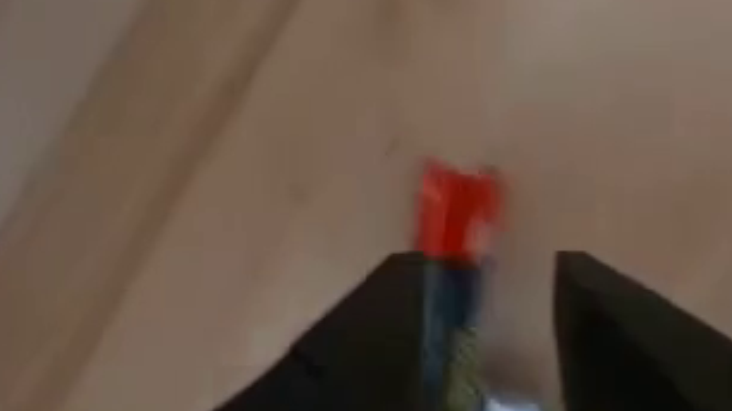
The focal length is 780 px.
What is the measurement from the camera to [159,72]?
0.469 feet

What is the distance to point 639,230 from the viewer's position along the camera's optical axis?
0.465 feet

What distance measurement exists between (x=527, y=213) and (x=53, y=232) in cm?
9.0

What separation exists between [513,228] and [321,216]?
36mm

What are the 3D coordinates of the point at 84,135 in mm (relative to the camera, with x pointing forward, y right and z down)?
(147, -52, -13)

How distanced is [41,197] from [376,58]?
0.07 meters

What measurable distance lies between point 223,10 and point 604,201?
0.08 m

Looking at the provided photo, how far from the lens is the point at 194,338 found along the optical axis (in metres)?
0.15

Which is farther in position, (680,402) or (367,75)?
(367,75)

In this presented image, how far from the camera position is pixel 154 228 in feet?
0.49

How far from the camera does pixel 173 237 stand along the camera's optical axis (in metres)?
0.15

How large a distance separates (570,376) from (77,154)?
99 mm

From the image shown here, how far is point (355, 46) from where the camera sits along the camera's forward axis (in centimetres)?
13.9

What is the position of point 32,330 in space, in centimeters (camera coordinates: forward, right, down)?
(15.6, -6.5, 2.4)

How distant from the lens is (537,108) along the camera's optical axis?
13.8 centimetres

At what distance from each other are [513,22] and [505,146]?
0.074 feet

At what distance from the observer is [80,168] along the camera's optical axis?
0.486 feet

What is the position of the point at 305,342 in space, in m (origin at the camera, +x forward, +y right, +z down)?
(0.077, -0.006, 0.013)

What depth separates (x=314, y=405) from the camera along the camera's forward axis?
0.214 ft

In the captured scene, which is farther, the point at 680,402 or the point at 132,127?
the point at 132,127

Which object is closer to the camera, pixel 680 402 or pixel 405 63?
pixel 680 402
